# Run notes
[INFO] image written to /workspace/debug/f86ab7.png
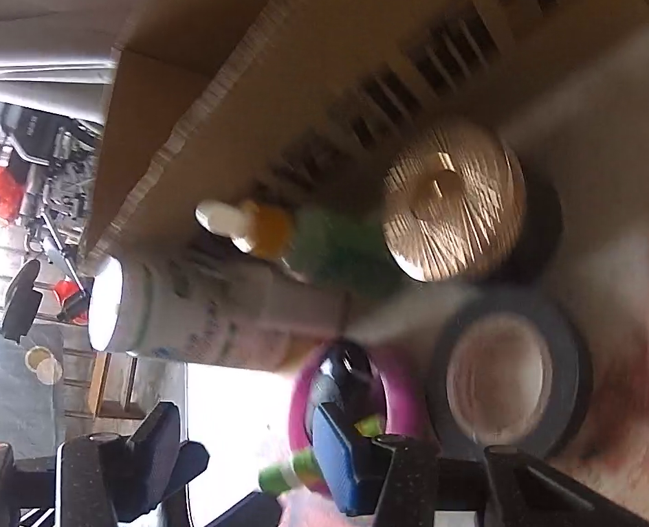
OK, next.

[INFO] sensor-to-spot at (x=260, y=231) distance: 22.1 cm
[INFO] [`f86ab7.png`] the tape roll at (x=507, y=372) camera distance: 18.4 cm
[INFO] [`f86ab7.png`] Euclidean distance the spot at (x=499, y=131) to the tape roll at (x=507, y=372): 10.7 cm
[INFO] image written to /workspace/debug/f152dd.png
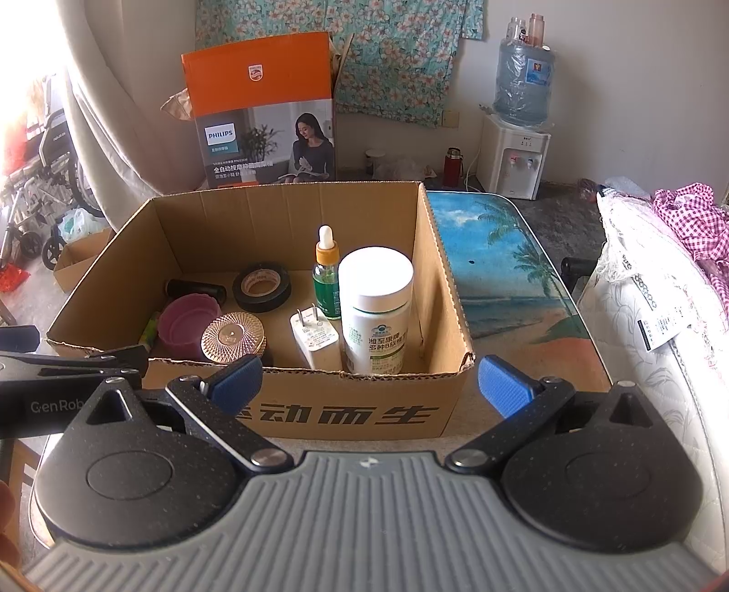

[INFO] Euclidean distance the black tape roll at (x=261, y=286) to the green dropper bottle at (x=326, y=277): 10.9 cm
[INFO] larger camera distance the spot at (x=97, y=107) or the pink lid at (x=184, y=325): The spot at (x=97, y=107)
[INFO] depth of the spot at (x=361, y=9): 121.8 cm
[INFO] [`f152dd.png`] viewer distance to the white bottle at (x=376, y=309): 23.5 cm
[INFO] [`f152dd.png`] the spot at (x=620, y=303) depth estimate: 46.0 cm
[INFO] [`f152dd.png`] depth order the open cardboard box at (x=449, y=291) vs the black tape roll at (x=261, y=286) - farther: The black tape roll
